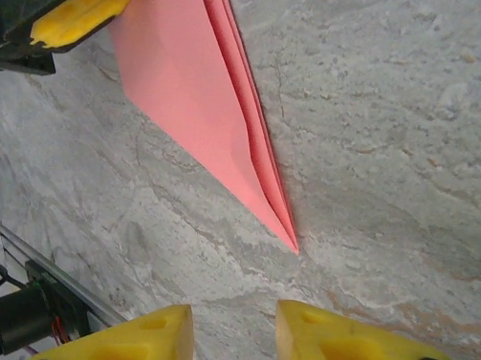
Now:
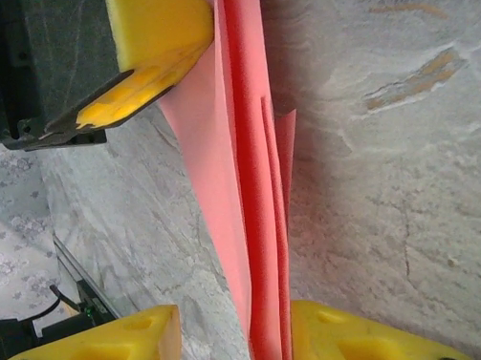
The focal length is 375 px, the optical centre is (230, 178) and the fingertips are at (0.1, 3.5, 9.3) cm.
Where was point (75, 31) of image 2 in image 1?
out of view
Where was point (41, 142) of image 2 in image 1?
out of view
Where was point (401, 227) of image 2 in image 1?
[276, 81]
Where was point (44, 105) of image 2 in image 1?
[2, 14]
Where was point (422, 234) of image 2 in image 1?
[288, 80]
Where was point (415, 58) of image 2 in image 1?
out of view
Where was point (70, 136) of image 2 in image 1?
[23, 53]
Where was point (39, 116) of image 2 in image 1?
out of view
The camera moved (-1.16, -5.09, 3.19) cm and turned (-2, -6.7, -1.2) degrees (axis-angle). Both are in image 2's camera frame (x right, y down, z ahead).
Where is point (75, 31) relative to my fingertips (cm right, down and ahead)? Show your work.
Match in image 1: out of view, so can't triangulate
Estimated depth ≈ 11.7 cm
Right of the camera = (x − centre x) × depth / focal length = (75 − 230) × 11.7 / 375 = -4.8 cm
Down from the camera = (y − centre y) × depth / focal length = (31 − 178) × 11.7 / 375 = -4.6 cm
From the fingertips = (right, down, depth) − fingertips = (-4.8, -4.6, 11.7) − (0.1, 3.5, 9.3) = (-4.9, -8.1, 2.4) cm
If I closed now, would that point be between the fingertips? no
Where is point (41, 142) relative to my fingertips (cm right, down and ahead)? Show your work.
Match in image 1: out of view, so can't triangulate
Estimated depth ≈ 14.1 cm
Right of the camera = (x − centre x) × depth / focal length = (41 − 230) × 14.1 / 375 = -7.1 cm
Down from the camera = (y − centre y) × depth / focal length = (142 − 178) × 14.1 / 375 = -1.4 cm
From the fingertips = (right, down, depth) − fingertips = (-7.1, -1.4, 14.1) − (0.1, 3.5, 9.3) = (-7.2, -4.9, 4.8) cm
If I closed now, would that point be between the fingertips? no
